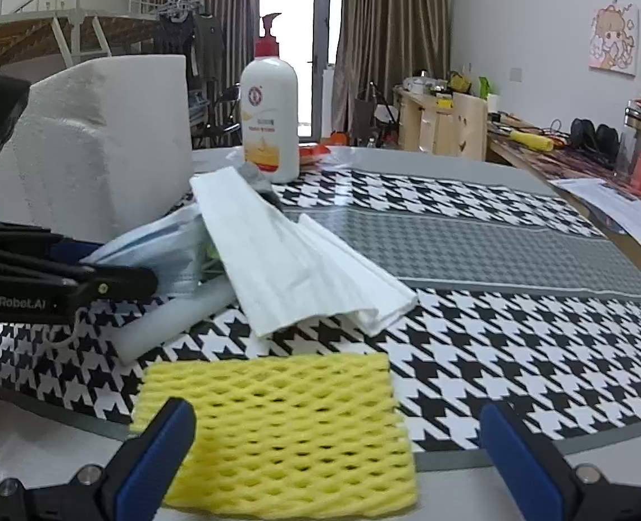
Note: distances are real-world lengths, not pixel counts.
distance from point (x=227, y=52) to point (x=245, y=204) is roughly 374 centimeters
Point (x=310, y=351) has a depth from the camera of 17 centimeters.
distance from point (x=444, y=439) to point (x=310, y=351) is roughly 8 centimeters
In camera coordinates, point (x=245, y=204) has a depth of 19 centimeters.
